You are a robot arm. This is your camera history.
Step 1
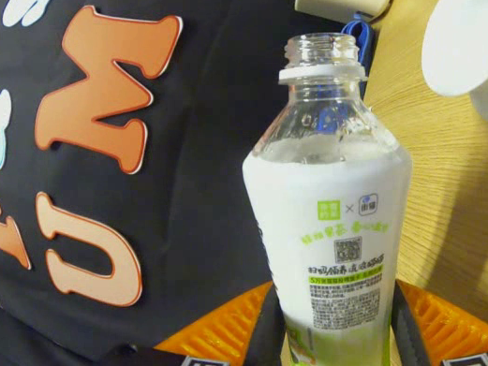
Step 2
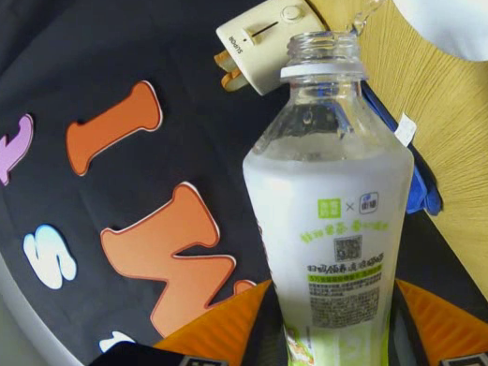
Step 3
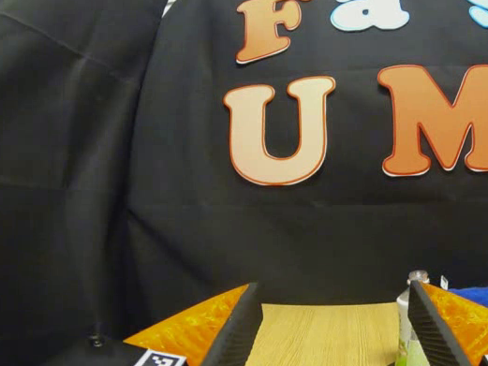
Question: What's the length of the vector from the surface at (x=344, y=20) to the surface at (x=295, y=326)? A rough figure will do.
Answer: 996 mm

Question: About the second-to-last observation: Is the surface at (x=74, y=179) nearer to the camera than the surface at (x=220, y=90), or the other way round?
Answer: the surface at (x=220, y=90)

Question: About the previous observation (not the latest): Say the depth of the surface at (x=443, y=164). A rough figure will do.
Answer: 337 mm

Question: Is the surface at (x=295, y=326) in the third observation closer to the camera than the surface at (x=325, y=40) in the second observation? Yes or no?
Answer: no

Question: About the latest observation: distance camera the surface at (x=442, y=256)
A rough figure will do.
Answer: 606 mm

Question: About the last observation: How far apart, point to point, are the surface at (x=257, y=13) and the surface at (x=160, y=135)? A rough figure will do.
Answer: 593 mm

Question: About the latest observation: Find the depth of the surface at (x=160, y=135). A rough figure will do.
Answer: 911 mm

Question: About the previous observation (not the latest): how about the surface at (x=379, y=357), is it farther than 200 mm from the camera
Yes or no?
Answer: no

